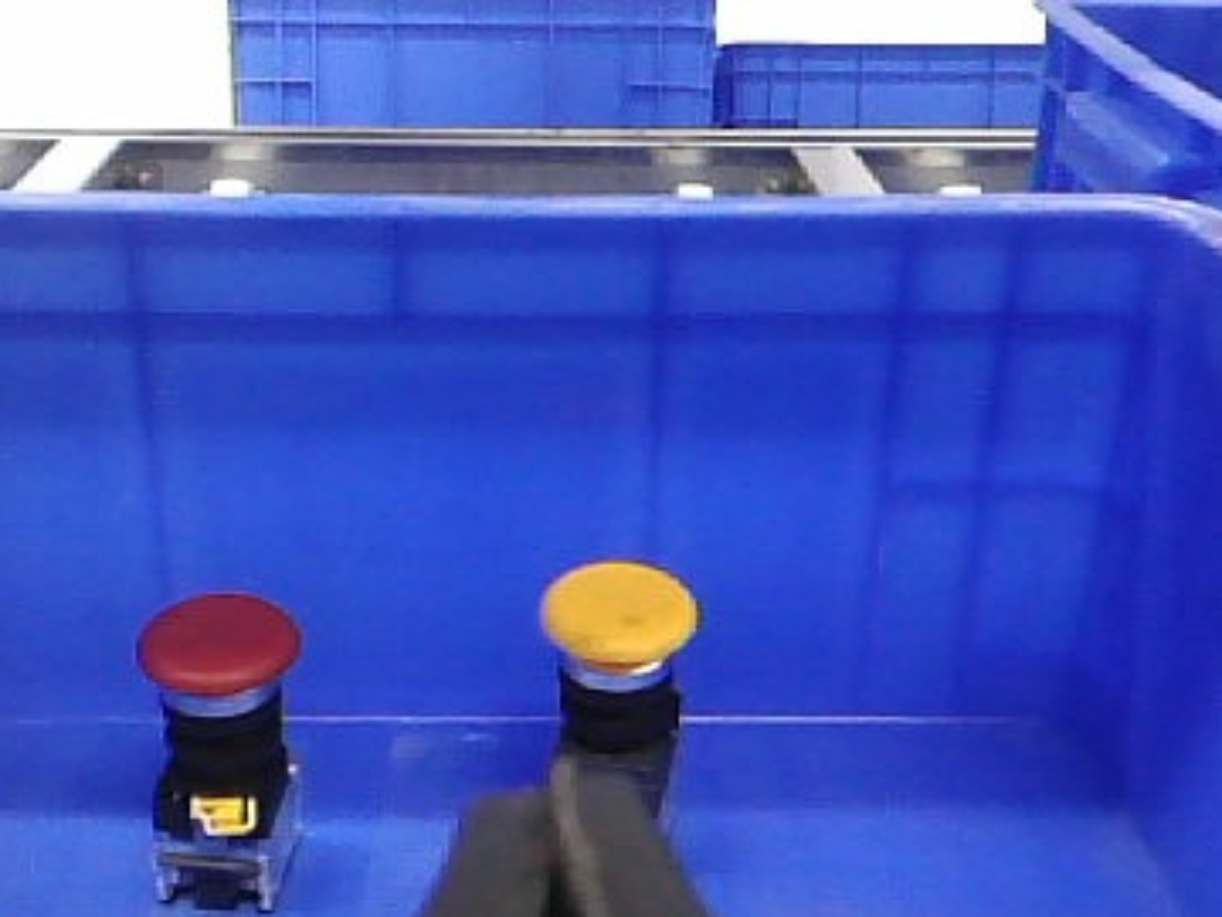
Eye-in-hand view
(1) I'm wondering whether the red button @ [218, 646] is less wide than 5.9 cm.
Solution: Yes
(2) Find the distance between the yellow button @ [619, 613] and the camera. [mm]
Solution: Estimated at 408 mm.
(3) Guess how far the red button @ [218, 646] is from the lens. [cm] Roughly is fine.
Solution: Approximately 40 cm.
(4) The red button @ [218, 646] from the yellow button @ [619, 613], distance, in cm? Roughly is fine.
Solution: Around 10 cm, point to point.
